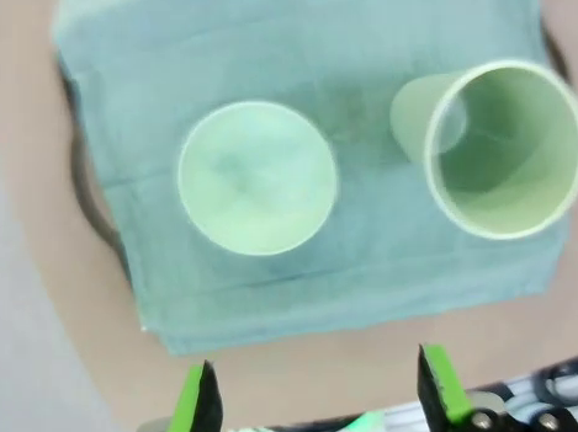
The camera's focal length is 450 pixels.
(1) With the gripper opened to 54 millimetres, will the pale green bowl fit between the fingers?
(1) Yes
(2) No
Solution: 2
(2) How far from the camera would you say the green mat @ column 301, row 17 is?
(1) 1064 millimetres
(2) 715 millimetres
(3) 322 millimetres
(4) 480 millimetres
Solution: 3
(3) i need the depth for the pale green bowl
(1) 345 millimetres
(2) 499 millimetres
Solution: 1
